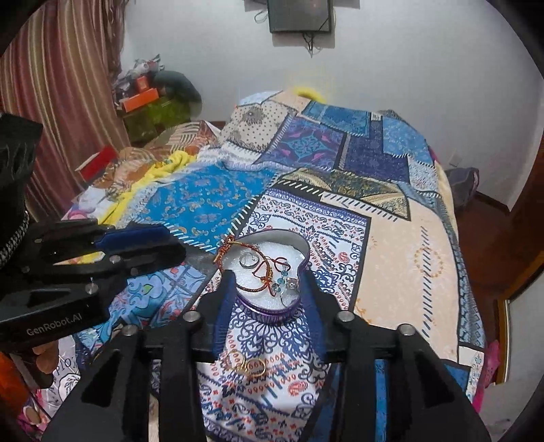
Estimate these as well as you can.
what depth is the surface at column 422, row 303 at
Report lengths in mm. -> 192 mm.
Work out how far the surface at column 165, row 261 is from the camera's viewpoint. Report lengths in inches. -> 4.7 in.
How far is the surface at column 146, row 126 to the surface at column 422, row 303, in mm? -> 1834 mm.
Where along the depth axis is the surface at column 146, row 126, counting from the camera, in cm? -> 134.0 cm.
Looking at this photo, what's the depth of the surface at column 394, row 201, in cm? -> 32.2 cm.
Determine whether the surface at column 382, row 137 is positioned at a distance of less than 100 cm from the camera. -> Yes.
